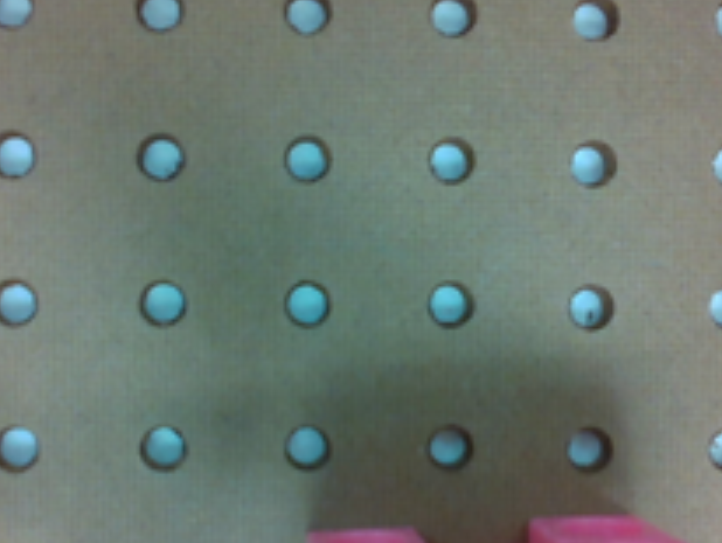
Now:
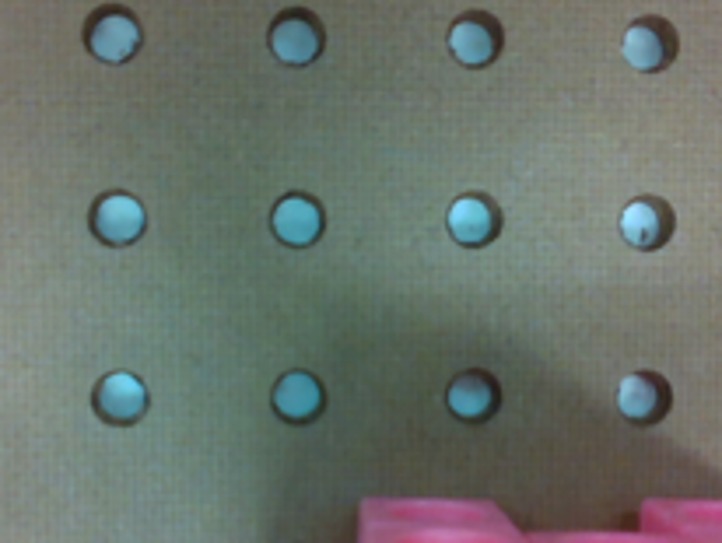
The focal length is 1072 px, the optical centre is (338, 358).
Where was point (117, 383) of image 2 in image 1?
[161, 436]
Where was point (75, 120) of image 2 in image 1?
[129, 225]
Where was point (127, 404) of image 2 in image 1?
[169, 453]
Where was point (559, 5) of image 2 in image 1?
[519, 133]
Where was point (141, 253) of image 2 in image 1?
[182, 332]
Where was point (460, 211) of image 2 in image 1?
[440, 297]
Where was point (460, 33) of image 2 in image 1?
[440, 155]
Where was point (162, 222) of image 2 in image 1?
[199, 306]
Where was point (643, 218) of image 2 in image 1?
[589, 303]
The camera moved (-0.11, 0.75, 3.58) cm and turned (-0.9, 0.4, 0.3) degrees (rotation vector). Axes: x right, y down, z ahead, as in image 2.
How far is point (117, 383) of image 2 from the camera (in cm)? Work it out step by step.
Match in image 1: (161, 436)
Lens distortion: small
Without the rotation = (161, 436) rotated by (0.9, -0.4, -0.3) degrees = (154, 420)
Shift in x = 154 - 117 = 37 px
Pixels from centre = 154 - 338 = -184 px
Depth = (focal length * move right - pixels from centre * move ahead) / shift = (1072 * (-0.11) - (-184) * 3.58) / 37 = (-117.92 - (-658.72)) / 37 = 540.8 / 37 = 14.6 cm
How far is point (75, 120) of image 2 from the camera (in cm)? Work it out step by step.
Match in image 1: (129, 225)
Lens distortion: small
Without the rotation = (129, 225) rotated by (0.9, -0.4, -0.3) degrees = (120, 209)
Shift in y = 209 - 120 = 89 px
Pixels from centre = 209 - 358 = -149 px
Depth = (focal length * move down - pixels from centre * move ahead) / shift = (1072 * 0.75 - (-149) * 3.58) / 89 = (804 - (-533.42)) / 89 = 1337.42 / 89 = 15.0 cm
